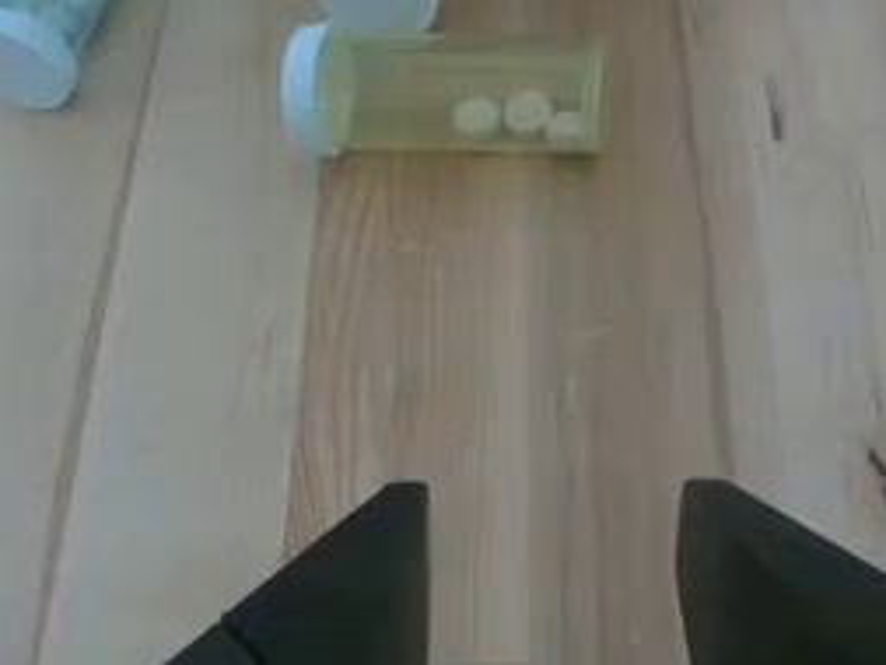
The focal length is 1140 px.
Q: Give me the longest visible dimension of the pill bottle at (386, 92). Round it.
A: about 6 cm
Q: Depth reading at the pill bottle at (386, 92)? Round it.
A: about 23 cm
